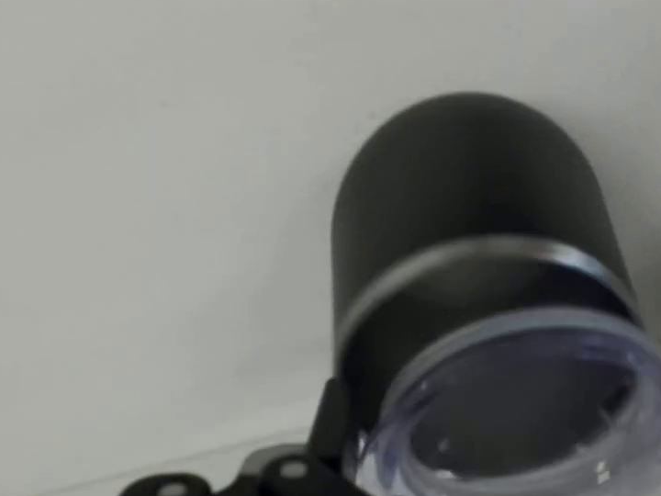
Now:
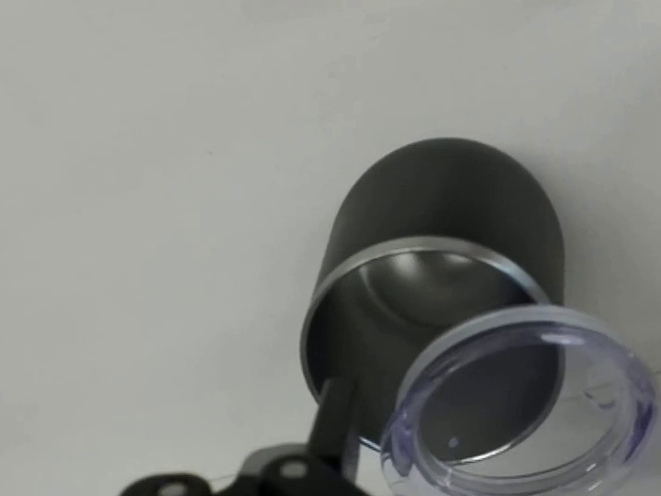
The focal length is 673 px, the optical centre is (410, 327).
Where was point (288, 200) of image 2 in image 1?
[281, 163]
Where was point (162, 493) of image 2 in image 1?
on the gripper
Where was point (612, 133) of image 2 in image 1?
[649, 85]
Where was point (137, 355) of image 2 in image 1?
[110, 333]
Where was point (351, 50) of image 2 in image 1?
out of view
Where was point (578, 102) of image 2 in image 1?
[614, 49]
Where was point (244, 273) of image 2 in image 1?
[231, 243]
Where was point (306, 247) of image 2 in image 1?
[301, 214]
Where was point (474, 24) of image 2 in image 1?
out of view
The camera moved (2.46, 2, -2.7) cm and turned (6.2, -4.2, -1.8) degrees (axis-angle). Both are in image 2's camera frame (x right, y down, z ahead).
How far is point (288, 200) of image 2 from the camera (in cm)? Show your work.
Same point in image 1: (281, 163)
Lens distortion: small
Corrected for the turn = (281, 163) rotated by (-6.2, 4.2, 1.8) degrees = (338, 237)
Parallax in x = 338 - 288 = 50 px
Pixels from centre = 338 - 410 = -72 px
Depth = (focal length * move right - pixels from centre * move ahead) / parallax = (673 * 2.46 - (-72) * (-2.7)) / 50 = (1655.58 - 194.4) / 50 = 1461.18 / 50 = 29.2 cm
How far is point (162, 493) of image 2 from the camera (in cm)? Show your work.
Same point in image 1: it moves with the camera, so can't triangulate
Depth by eye ~ 10.5 cm
